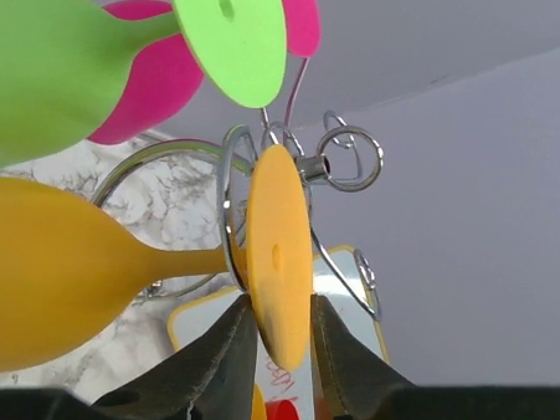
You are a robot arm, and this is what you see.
Of the two, point (25, 80) and point (123, 346), the one nearest the camera is point (25, 80).
Of the two, point (121, 410) and point (555, 250), the one nearest the camera is point (121, 410).
The actual distance between point (121, 410) and point (227, 106) is close to 69 centimeters.
From the lens, point (227, 106) is about 74 centimeters away.
As far as I can tell, point (479, 237) is 76 centimeters from the camera.
In this image, the depth of point (523, 175) is roughly 74 centimeters.
